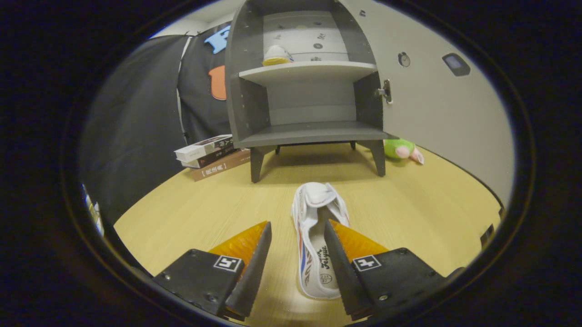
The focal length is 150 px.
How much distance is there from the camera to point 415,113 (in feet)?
0.550

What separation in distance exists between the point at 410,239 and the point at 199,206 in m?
0.449

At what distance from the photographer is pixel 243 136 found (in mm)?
328

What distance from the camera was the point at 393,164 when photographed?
0.422 meters

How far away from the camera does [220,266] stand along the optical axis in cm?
6.2

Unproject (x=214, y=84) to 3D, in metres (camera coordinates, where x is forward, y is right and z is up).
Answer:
(0.653, -0.484, 0.587)

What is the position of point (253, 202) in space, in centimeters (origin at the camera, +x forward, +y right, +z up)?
(31.0, -9.2, -8.3)

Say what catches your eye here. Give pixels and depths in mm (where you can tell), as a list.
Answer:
- white shoe [316, 222]
- grey shoe cabinet [309, 91]: 464 mm
- wooden table [191, 213]: 272 mm

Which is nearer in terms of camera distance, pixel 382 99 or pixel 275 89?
pixel 382 99

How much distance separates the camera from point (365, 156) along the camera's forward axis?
1.636 ft

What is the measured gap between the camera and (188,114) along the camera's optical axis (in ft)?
2.370

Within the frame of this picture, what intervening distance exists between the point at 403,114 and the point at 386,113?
69 mm

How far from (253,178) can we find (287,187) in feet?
0.314

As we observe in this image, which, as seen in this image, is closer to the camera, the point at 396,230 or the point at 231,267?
the point at 231,267

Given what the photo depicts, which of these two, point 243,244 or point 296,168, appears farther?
point 296,168

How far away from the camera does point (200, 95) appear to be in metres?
0.673

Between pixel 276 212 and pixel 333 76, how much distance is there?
441mm

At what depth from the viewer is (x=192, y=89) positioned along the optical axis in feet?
2.106
